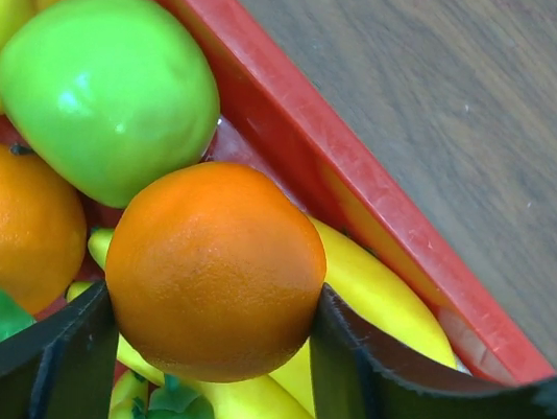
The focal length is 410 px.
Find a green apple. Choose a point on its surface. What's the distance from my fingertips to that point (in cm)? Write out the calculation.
Where the fingertips would meet: at (215, 293), depth ≈ 14.8 cm
Green apple: at (106, 87), depth ≈ 13.1 cm
Ahead = object depth − fingertip depth = 13.1 − 14.8 = -1.7 cm
Right of the fingertips ≈ -3.4 cm
Down from the fingertips ≈ -6.9 cm
Total distance = √(ahead² + right² + down²) = √((-1.7)² + (-3.4)² + (-6.9)²) = 7.9 cm
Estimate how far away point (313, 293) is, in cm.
12.0
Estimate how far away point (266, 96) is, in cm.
13.7
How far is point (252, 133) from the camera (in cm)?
18.5
